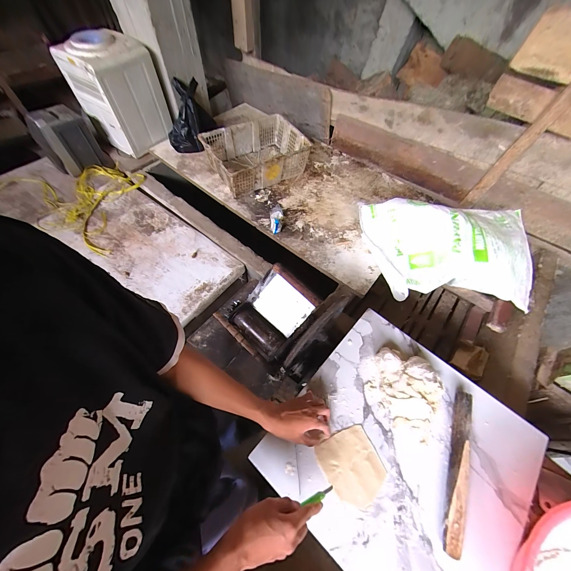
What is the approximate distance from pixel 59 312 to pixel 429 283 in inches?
42.89

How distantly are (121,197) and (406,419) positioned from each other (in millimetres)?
1418

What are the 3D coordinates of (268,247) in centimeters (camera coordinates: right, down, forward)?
(-7.6, -17.5, 114.1)

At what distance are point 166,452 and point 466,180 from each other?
157.7 cm

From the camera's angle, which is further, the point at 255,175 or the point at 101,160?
the point at 101,160

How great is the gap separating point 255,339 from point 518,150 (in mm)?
1357

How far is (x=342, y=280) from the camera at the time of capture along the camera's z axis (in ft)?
3.314

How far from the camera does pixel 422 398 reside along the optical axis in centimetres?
55.7

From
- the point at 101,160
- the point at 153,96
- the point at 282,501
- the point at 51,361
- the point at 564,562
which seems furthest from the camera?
the point at 101,160

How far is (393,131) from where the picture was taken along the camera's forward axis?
1295 millimetres

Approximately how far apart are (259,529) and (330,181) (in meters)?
1.319

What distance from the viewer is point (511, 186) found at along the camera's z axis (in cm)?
115.6

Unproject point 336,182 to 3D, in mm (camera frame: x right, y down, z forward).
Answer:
(266, -541, 1298)

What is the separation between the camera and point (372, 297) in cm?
114.7

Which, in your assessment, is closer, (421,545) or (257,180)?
(421,545)

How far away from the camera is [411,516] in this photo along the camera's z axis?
0.494m

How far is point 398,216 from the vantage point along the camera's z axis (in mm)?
1007

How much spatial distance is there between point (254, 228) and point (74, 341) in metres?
0.977

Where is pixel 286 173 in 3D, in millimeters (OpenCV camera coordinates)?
(7, -574, 1272)

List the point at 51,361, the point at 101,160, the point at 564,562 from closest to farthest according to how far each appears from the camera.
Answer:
the point at 51,361
the point at 564,562
the point at 101,160

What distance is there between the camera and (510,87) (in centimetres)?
96.0

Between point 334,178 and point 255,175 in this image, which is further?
point 334,178

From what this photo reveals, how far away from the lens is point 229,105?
5.178ft
